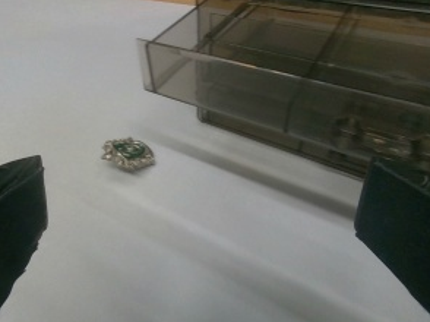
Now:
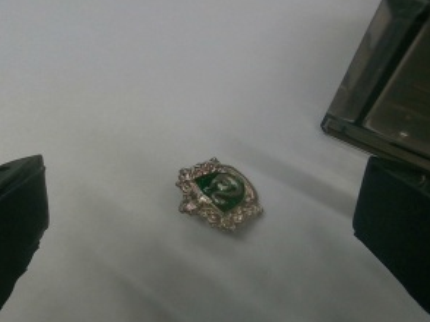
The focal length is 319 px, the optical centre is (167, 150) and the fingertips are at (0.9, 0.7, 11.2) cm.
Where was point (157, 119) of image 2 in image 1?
[98, 118]
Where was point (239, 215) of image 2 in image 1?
[136, 161]
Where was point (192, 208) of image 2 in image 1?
[109, 157]
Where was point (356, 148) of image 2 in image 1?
[218, 128]
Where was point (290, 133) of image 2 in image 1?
[179, 122]
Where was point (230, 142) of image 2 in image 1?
[141, 129]
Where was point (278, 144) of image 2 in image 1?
[171, 128]
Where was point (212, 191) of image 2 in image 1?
[123, 150]
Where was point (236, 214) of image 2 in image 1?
[135, 160]
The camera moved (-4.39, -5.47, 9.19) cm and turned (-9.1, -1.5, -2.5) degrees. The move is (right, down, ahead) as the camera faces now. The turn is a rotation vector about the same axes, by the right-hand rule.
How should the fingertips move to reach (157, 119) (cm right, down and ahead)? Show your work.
In image 1: (98, 118)
Lens distortion: small
Without the rotation = (98, 118) rotated by (9.1, 1.5, 2.5) degrees = (107, 63)
Disparity in y = 63 - 119 = -56 px
Pixels from centre = 63 - 150 = -87 px
Depth = (focal length * move down - pixels from centre * move ahead) / disparity = (319 * (-5.47) - (-87) * 9.19) / (-56) = (-1744.93 - (-799.53)) / (-56) = -945.4 / (-56) = 16.9 cm
Right of the camera = (x - centre x) * depth / focal length = (157 - 167) * 16.9 / 319 = -0.5 cm
Down from the camera = (y - centre y) * depth / focal length = (119 - 150) * 16.9 / 319 = -1.6 cm
From the fingertips = (right, down, depth) - fingertips = (-0.5, -1.6, 16.9) - (0.9, 0.7, 11.2) = (-1.4, -2.3, 5.7) cm
Between the fingers? no
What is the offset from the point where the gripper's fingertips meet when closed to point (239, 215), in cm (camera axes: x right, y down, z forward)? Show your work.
In image 1: (136, 161)
Lens distortion: small
Without the rotation = (136, 161) rotated by (9.1, 1.5, 2.5) degrees = (145, 109)
Disparity in y = 109 - 215 = -106 px
Pixels from centre = 109 - 150 = -41 px
Depth = (focal length * move down - pixels from centre * move ahead) / disparity = (319 * (-5.47) - (-41) * 9.19) / (-106) = (-1744.93 - (-376.79)) / (-106) = -1368.14 / (-106) = 12.9 cm
Right of the camera = (x - centre x) * depth / focal length = (239 - 167) * 12.9 / 319 = 2.9 cm
Down from the camera = (y - centre y) * depth / focal length = (215 - 150) * 12.9 / 319 = 2.6 cm
From the fingertips = (right, down, depth) - fingertips = (2.9, 2.6, 12.9) - (0.9, 0.7, 11.2) = (2.0, 1.9, 1.7) cm
Between the fingers? no
